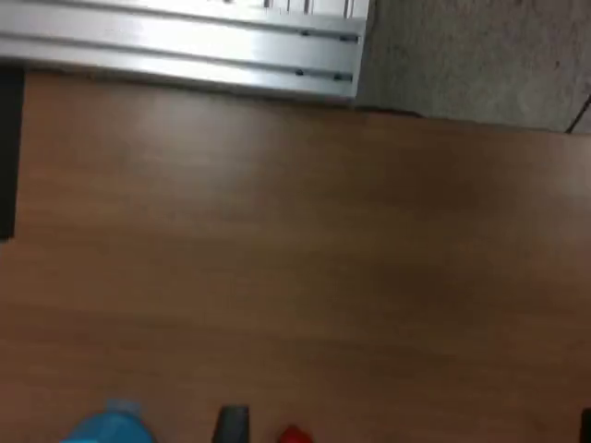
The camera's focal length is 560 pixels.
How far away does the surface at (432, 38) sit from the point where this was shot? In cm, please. 120.7 cm
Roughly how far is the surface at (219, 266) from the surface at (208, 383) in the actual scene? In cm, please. 10.9 cm
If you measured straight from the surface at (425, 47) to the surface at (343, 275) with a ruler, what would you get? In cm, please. 85.0 cm
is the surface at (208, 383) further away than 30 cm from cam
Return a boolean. true
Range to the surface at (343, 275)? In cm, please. 50.8 cm
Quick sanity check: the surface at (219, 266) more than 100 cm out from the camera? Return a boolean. false
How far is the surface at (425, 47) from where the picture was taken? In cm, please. 120.8 cm
